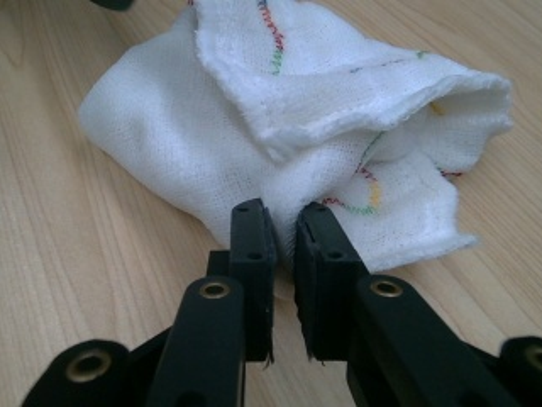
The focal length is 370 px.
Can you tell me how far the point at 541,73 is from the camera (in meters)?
0.22

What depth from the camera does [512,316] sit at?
140mm

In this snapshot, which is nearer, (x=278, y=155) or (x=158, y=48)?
(x=278, y=155)

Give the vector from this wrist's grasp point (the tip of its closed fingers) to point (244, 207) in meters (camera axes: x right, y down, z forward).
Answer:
(-0.008, -0.005, -0.021)

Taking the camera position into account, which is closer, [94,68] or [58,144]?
[58,144]

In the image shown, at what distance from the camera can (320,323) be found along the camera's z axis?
2.94 inches

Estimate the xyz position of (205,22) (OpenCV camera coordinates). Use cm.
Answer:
(-1.7, -4.7, 9.5)

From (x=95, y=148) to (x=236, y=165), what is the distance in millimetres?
85

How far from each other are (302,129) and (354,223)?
0.03 metres

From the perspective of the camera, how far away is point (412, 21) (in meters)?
0.23

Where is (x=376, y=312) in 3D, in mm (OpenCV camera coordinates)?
(17, 18, 62)

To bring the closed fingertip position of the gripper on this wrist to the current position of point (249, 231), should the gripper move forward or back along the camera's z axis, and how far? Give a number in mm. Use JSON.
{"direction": "back", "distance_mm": 31}

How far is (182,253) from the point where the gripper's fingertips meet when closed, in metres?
0.04

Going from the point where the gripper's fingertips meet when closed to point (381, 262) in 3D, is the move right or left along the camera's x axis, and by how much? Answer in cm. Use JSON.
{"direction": "right", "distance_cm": 2.7}

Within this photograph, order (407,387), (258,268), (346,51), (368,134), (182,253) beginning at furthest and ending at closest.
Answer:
(182,253) > (346,51) > (368,134) > (258,268) > (407,387)

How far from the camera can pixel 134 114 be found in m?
0.11

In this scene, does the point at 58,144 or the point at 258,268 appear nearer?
the point at 258,268

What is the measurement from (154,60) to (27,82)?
8.8 centimetres

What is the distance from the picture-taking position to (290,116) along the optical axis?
88 mm

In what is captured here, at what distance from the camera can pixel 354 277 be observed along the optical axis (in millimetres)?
73

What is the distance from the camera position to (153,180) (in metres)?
0.11

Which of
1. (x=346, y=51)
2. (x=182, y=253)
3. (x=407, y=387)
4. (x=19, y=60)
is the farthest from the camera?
(x=19, y=60)

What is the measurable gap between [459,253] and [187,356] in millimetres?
131

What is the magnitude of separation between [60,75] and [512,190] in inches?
8.45

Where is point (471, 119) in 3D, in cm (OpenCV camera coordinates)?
(6.7, -2.8, 12.6)

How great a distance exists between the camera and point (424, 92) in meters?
0.10
